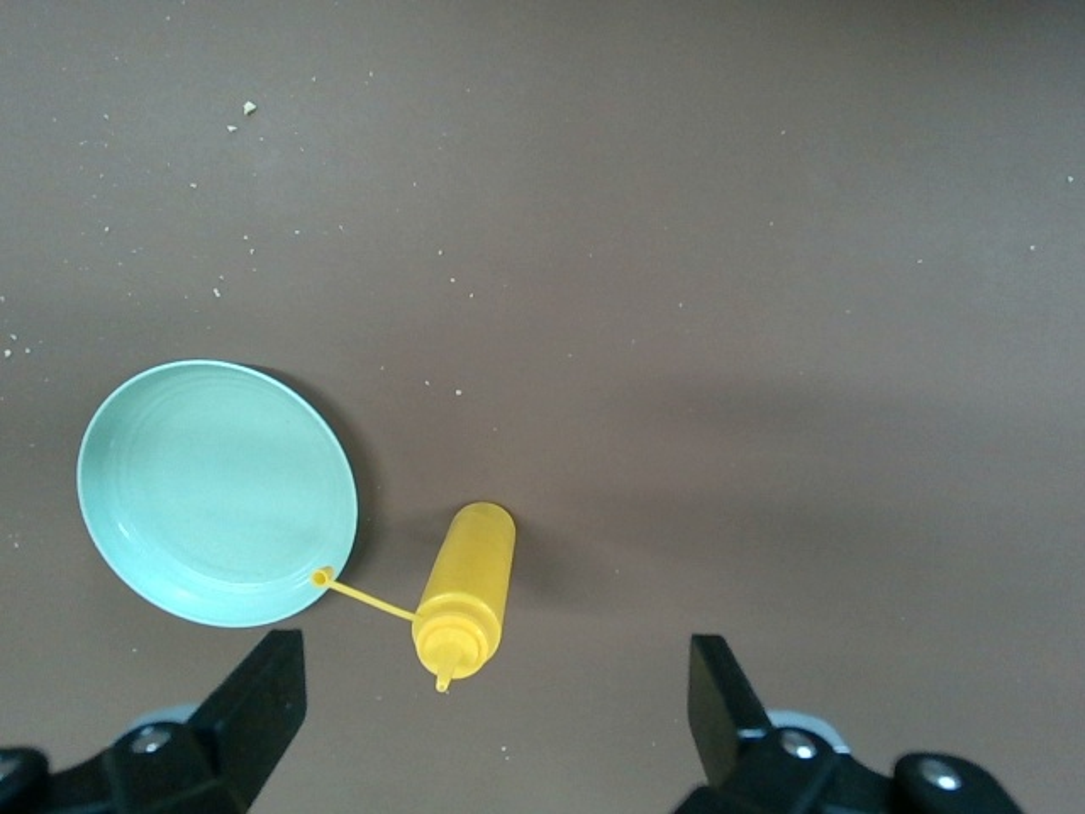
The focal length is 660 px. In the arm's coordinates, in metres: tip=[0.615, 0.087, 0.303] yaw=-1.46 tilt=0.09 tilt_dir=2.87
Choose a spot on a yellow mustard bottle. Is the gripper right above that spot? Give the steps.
Yellow mustard bottle: pixel (458, 623)
Where the gripper would land: (541, 409)
Gap right in the image ≈ -0.040 m
Gap up in the image ≈ -0.084 m
Image right, in the arm's axes = (cos(yaw), sin(yaw)) = (cos(-1.46), sin(-1.46)) = (0.111, -0.994)
Image up, in the arm's axes = (-sin(yaw), cos(yaw)) = (0.994, 0.111)
Move = gap right × image right + gap up × image up = -0.040 × (0.111, -0.994) + (-0.084) × (0.994, 0.111) = (-0.088, 0.030) m
Goal = tip + move = (0.615, 0.087) + (-0.088, 0.030) = (0.527, 0.117) m
Distance to move = √((-0.088)² + 0.030²) = 0.093 m
Lined up (within 0.02 m)? 0.093 ≥ 0.02, so no
